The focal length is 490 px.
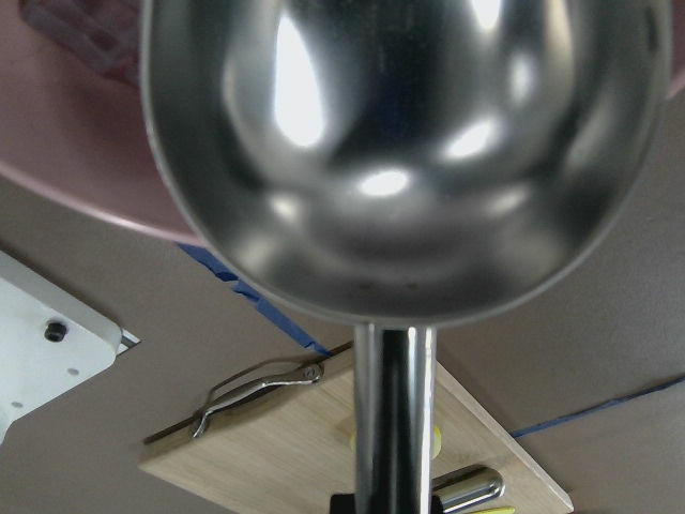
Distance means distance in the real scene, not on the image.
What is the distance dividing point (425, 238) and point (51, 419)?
357mm

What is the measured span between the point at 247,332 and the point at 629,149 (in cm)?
24.0

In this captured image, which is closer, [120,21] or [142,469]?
[120,21]

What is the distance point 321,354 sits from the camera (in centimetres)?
32.4

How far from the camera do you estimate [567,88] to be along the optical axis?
0.391 ft

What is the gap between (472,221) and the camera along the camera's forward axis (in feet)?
0.402

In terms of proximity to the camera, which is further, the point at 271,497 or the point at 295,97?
the point at 271,497

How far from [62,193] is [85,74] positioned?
0.127 feet

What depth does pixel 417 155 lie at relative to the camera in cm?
12.6

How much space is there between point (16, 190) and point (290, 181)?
0.578ft

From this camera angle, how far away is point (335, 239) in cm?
12.1

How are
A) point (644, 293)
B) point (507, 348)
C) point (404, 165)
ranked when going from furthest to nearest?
point (507, 348) > point (644, 293) > point (404, 165)

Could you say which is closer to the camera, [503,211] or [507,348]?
[503,211]

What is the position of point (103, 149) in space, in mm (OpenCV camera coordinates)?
(-64, -28, 132)

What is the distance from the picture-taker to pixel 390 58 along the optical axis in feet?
0.403

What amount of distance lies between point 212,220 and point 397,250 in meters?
0.044

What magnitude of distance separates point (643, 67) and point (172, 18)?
106 mm

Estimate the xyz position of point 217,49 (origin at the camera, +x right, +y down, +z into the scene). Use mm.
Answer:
(-30, -48, 116)

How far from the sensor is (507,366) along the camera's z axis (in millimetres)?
343

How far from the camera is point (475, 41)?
12.2cm

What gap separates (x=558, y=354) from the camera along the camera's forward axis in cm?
33.6

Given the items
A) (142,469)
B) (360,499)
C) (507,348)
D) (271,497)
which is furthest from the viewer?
(271,497)

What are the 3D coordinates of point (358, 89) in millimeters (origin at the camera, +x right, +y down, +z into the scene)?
(4, -42, 124)
